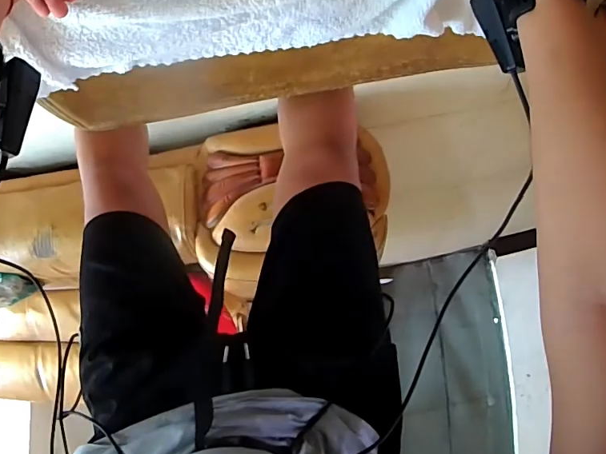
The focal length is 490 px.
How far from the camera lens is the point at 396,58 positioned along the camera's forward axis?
0.517m

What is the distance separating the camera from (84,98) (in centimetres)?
49.5

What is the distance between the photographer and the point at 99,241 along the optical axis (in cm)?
63.2

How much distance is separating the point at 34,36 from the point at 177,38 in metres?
0.134

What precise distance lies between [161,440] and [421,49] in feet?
1.687

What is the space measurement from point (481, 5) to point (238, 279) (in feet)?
3.013

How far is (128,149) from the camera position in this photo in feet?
2.331

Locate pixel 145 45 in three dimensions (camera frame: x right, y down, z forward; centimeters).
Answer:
(-14.1, -16.4, 40.8)

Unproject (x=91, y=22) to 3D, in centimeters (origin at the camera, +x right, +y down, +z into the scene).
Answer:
(-18.1, -17.9, 37.5)

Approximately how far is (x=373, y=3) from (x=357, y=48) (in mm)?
81

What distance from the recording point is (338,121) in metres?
0.715

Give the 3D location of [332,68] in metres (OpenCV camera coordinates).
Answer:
(0.036, -0.172, 0.521)

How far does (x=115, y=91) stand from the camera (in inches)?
19.39

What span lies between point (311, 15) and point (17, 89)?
0.903ft

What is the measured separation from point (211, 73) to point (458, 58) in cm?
28.7

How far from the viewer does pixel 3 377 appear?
6.195 feet

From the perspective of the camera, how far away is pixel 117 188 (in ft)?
2.210

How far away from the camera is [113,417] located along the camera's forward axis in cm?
53.2
